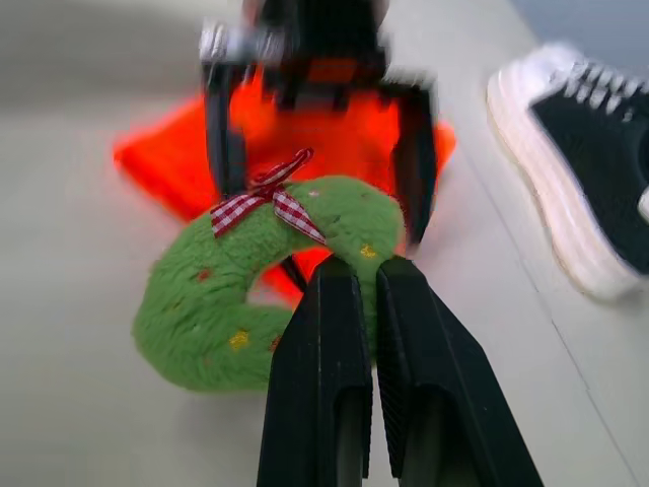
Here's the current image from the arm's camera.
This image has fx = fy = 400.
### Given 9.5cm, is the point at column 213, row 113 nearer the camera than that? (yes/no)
No

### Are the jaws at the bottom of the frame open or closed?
They are closed, or nearly so, on part of a soft plush item.

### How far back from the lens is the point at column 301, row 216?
9.7cm

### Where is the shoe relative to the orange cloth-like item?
The shoe is to the right of the orange item.

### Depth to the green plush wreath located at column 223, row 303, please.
9.8cm

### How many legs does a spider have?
Eight legs

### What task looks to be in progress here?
The gripper seems to be picking up or handling a plush ring with a bow on it.

